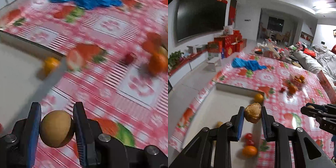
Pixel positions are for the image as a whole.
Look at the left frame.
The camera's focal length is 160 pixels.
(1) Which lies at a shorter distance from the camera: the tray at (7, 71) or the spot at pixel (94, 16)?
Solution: The tray at (7, 71)
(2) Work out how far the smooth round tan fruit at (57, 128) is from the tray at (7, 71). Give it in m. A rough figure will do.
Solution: About 0.25 m
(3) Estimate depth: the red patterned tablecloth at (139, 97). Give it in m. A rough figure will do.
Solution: About 0.26 m
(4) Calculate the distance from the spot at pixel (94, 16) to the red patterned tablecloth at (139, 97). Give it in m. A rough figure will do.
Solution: About 0.25 m
